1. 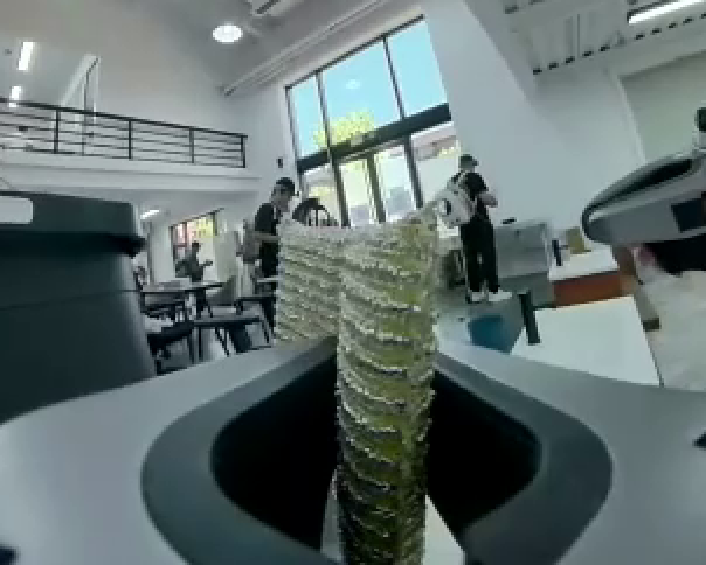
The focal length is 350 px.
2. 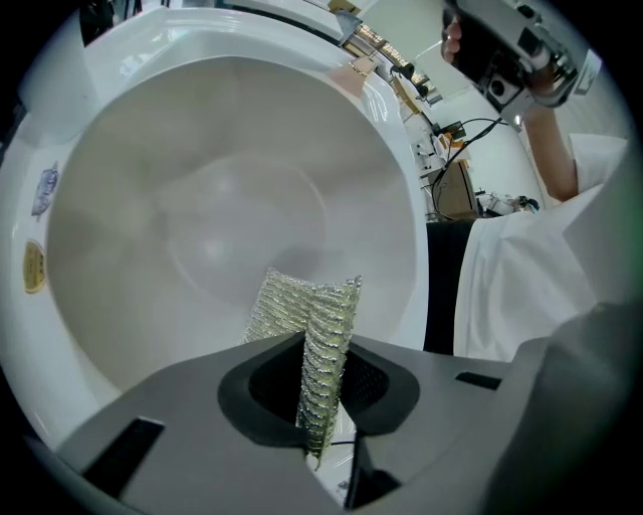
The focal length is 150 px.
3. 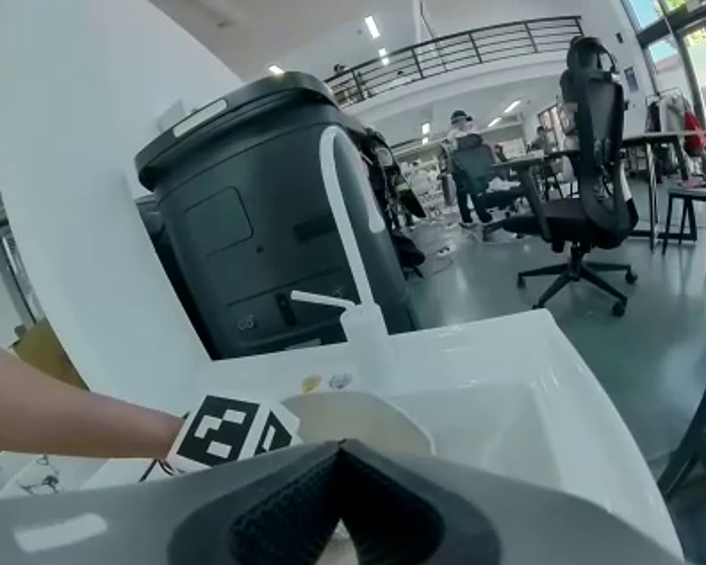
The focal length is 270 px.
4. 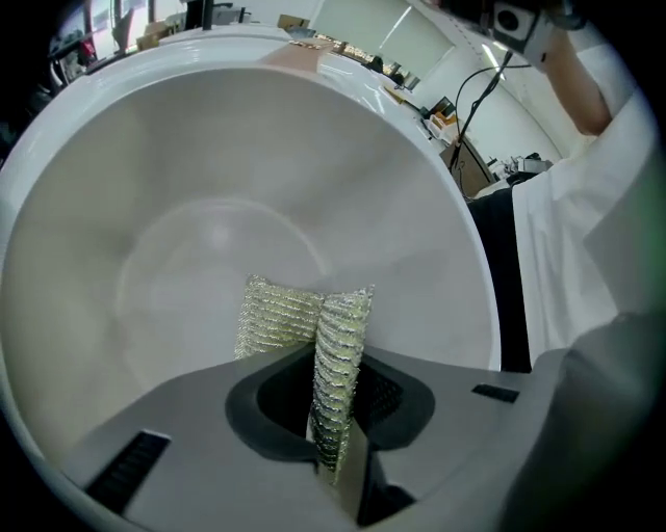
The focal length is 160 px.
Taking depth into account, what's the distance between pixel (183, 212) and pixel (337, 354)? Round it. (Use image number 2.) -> About 0.2 metres.
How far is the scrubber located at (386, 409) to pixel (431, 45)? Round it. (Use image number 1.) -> About 5.6 metres.
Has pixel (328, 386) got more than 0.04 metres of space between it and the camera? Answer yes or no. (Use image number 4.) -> Yes.
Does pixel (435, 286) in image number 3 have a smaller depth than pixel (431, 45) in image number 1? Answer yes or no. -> Yes.
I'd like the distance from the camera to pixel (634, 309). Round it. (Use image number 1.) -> About 1.1 metres.
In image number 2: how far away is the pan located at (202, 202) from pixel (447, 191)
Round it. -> About 3.0 metres.
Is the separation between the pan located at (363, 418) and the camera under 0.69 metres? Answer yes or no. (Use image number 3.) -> Yes.
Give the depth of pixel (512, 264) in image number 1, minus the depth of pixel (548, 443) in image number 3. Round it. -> 3.9 metres.
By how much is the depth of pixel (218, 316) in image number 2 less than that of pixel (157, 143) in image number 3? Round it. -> 0.3 metres.
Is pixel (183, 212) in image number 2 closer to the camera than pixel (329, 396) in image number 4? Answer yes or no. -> No.
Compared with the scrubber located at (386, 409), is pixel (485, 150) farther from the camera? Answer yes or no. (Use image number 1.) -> Yes.
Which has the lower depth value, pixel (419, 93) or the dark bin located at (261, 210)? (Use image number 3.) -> The dark bin located at (261, 210).
